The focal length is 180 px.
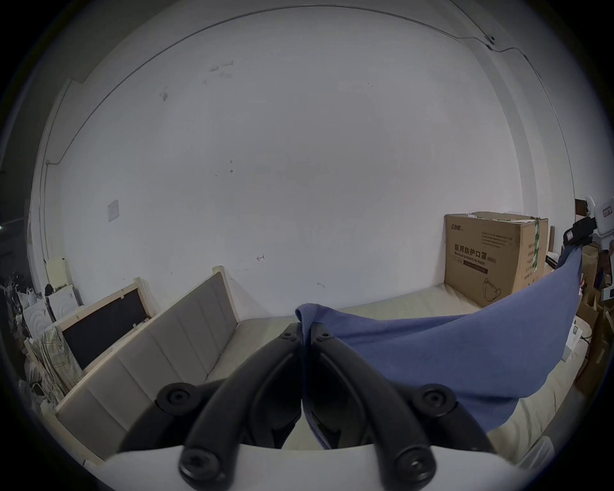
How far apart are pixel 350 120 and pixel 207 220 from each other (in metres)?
1.06

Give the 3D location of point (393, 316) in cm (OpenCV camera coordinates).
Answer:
(47.3, 38.4, 87.4)

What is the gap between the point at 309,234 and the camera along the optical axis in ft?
3.36

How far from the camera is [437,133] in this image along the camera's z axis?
35.03 inches

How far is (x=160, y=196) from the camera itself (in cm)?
96.8

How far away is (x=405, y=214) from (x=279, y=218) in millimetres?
764

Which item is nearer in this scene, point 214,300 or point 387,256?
point 214,300

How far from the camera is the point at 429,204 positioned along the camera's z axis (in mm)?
990

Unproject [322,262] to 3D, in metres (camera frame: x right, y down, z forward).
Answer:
(0.091, 0.097, 1.053)

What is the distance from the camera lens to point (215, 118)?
883 millimetres

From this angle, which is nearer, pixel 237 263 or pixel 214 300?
pixel 214 300

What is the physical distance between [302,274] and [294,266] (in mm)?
69

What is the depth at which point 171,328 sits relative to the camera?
50.2cm

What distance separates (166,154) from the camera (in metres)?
0.92

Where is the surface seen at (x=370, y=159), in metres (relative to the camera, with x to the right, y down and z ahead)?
(0.370, -0.507, 0.946)

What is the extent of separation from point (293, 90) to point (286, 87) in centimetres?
5.8

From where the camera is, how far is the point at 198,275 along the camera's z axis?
1064 mm

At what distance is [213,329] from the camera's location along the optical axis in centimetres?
77.3

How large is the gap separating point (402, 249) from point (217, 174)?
1231 mm

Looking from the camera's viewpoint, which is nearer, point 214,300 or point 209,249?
point 214,300

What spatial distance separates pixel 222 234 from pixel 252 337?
2.051 feet
